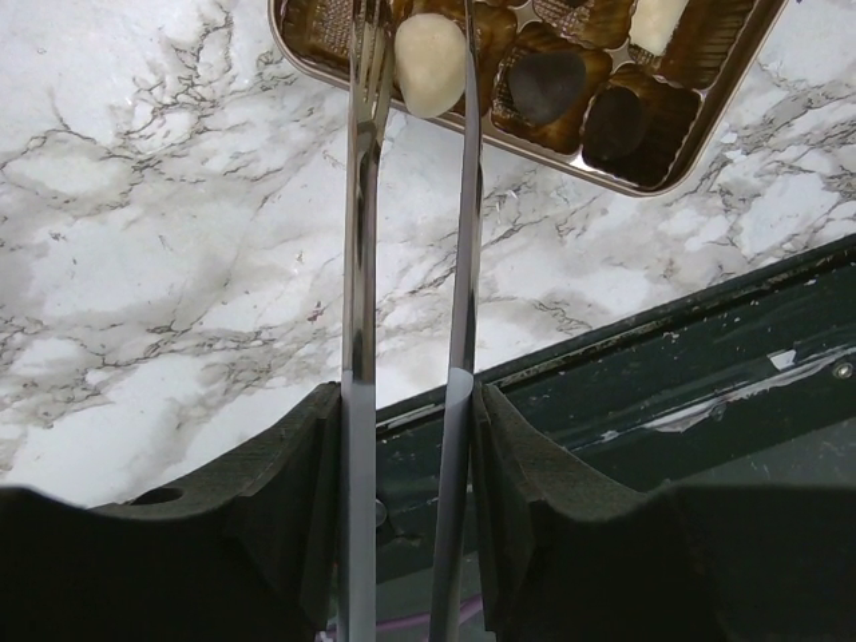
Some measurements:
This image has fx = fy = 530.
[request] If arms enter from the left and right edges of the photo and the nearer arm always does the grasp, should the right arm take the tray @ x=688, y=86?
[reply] yes
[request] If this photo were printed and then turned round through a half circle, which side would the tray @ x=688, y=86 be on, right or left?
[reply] left
